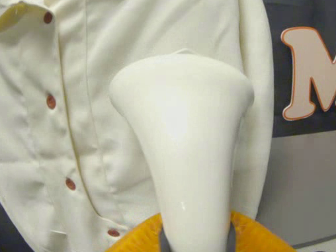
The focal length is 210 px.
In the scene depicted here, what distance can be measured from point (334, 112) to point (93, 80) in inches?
26.60

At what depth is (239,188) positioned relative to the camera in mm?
195

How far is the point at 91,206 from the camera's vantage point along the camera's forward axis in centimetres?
21.6

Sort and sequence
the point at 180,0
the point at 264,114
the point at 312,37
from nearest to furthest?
the point at 180,0, the point at 264,114, the point at 312,37

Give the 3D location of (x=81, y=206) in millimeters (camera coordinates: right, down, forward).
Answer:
(-104, 107, 217)

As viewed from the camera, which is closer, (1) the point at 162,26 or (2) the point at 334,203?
(1) the point at 162,26

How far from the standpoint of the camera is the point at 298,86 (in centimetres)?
51.3

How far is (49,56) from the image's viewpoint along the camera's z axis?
0.597ft

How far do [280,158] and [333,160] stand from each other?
0.114 m

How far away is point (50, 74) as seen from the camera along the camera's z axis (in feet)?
0.611

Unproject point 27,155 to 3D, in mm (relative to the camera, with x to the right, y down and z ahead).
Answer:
(-173, 43, 215)

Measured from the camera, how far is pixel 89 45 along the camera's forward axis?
0.574 ft

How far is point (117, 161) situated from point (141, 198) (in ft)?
0.168

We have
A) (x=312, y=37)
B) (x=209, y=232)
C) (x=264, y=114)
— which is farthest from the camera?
(x=312, y=37)

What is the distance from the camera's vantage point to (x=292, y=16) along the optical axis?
44.2 centimetres

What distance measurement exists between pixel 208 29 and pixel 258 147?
0.444 ft

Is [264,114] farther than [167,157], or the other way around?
[264,114]

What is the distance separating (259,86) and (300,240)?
0.202 metres

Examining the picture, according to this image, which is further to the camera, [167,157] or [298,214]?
[298,214]

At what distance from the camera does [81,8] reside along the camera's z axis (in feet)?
0.547

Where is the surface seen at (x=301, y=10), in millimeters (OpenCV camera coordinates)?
(363, -381, 428)

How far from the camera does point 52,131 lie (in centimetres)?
20.2

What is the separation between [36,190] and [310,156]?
1.564 ft
